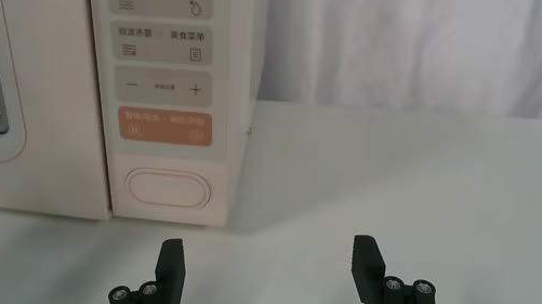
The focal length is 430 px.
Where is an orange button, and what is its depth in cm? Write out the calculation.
Pixel: (189, 128)
Endpoints: (119, 123), (211, 130)
Size in pixels = sqrt((211 - 119)^2 + (130 - 123)^2) = 92 px
Actual size: about 5.7 cm
Distance = focal length * actual size / size in pixels = 430 * 5.7 / 92 = 26.6 cm
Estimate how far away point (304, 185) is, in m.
0.365
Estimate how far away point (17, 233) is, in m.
0.294
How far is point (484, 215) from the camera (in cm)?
34.0
